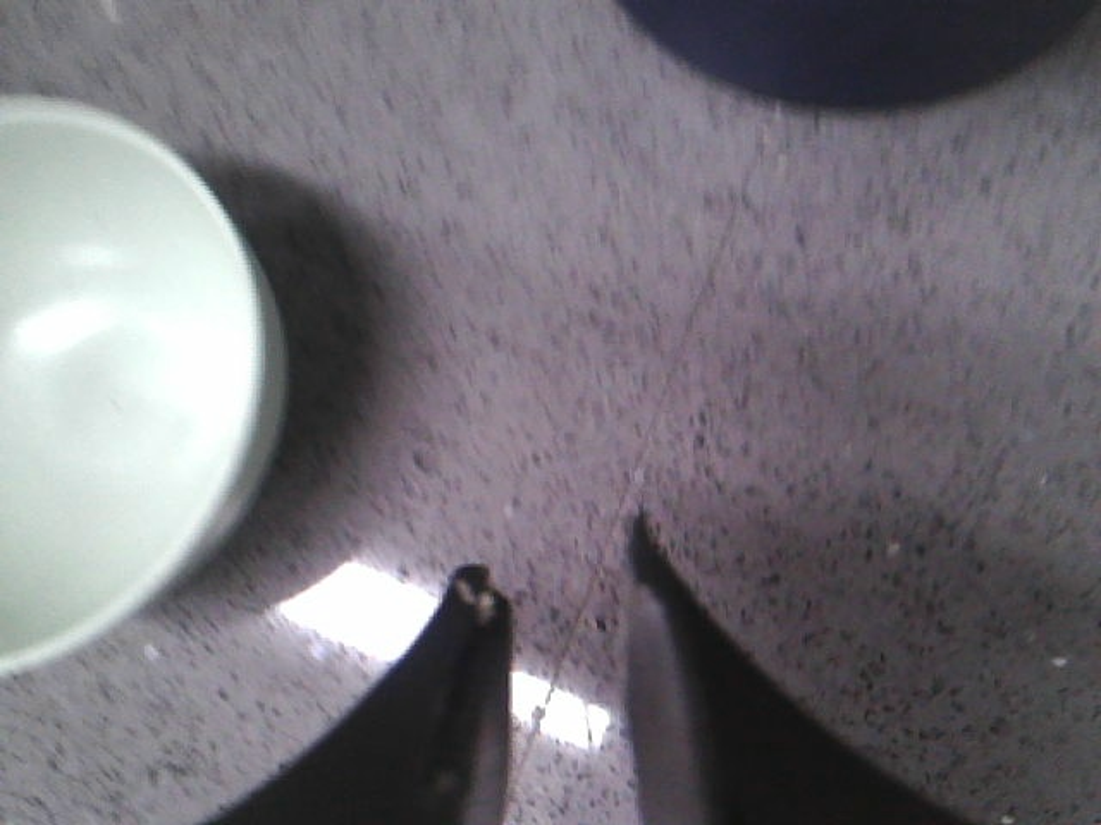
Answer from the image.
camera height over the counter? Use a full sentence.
The lens's height over the counter is 21.8 cm.
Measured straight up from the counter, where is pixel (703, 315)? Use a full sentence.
Pixel (703, 315) is 0.0 cm above the counter.
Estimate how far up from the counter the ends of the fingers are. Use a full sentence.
To bring its tips level with the counter, the hand must descend 9.8 cm.
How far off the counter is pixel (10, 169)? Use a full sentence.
Relative to the counter, the height of pixel (10, 169) is 3.6 cm.
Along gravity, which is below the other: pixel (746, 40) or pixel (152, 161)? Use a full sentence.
The one that's lower is pixel (746, 40).
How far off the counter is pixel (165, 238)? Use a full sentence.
Relative to the counter, the height of pixel (165, 238) is 2.3 cm.
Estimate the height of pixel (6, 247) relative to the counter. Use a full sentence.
Measured up from the counter, pixel (6, 247) is at 2.0 cm.
